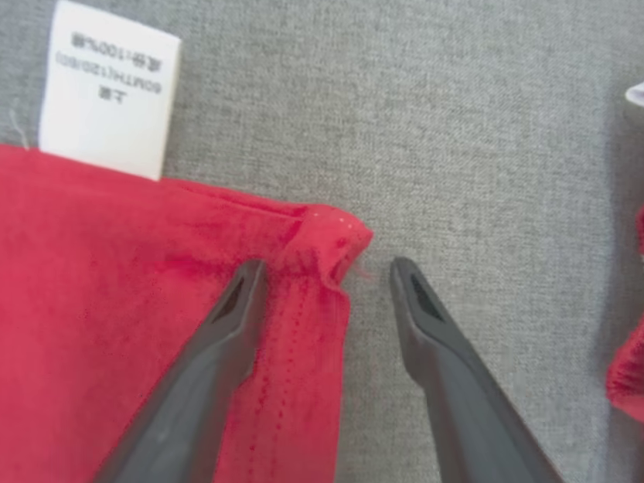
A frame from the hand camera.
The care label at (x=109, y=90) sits 9 cm from the camera.
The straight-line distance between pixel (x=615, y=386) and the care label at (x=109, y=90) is 16 cm.
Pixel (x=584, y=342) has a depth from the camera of 11 cm.
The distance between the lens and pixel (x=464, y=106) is 11 cm.
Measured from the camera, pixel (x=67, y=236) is 10 cm away.
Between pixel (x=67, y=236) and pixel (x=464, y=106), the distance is 11 cm.
